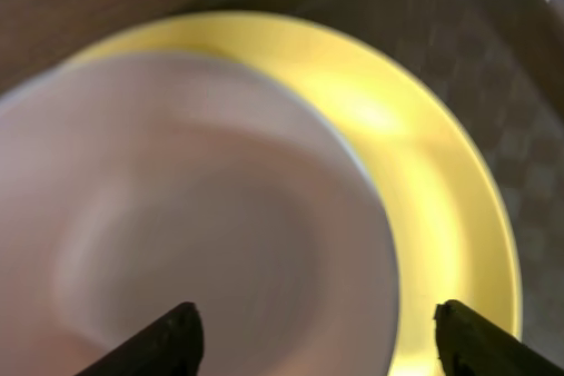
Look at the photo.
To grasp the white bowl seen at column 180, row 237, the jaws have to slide left.
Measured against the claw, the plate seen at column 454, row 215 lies right.
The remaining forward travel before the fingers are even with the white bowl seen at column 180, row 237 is 4 cm.
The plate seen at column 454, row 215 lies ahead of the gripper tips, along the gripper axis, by 4 cm.
